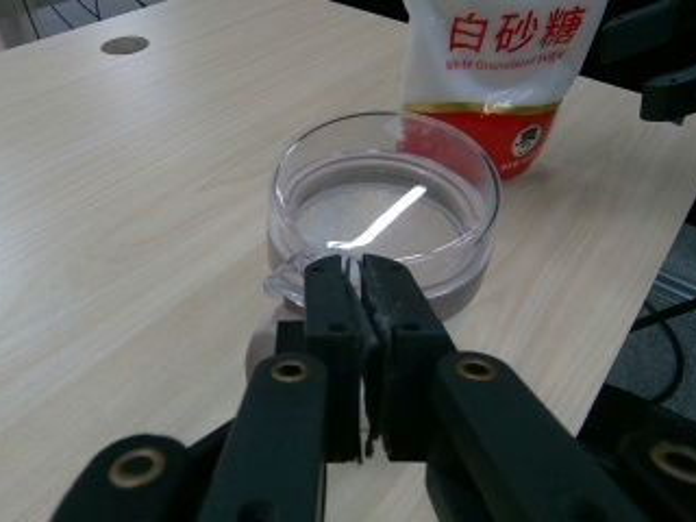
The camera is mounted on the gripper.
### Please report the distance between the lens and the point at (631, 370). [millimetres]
That's 1057 millimetres.

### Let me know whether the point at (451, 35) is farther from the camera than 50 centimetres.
no

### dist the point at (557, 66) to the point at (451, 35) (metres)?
About 0.070 metres apart.

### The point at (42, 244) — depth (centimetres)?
That's 27.4 centimetres.

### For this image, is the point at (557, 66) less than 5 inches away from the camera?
no

